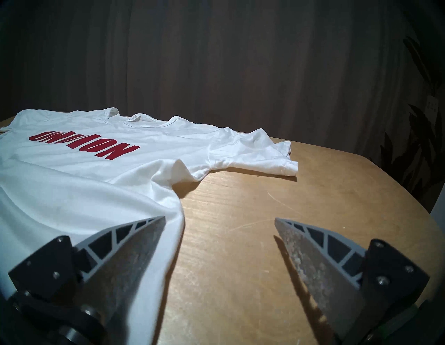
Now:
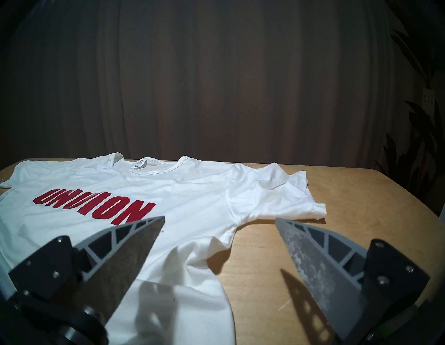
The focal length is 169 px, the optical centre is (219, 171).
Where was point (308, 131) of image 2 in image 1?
[307, 119]
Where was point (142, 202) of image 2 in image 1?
[128, 145]
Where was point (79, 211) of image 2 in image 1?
[68, 145]
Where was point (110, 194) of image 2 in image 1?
[99, 136]
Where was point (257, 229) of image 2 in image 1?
[228, 175]
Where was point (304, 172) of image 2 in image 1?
[289, 143]
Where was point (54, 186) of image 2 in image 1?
[50, 129]
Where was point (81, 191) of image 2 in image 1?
[74, 133]
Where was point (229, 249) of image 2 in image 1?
[197, 182]
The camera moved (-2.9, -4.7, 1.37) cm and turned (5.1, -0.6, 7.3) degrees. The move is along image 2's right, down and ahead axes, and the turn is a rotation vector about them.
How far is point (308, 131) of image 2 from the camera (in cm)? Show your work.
Same point in image 1: (307, 119)
Lens distortion: small
Without the rotation = (307, 119) rotated by (-5.1, 0.6, -7.3) degrees = (301, 124)
Disparity in x = 301 - 308 = -7 px, too small to triangulate
Depth by eye ≈ 91.5 cm
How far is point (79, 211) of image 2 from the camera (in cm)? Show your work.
Same point in image 1: (68, 145)
Lens distortion: too large to triangulate
Depth by eye ≈ 21.7 cm
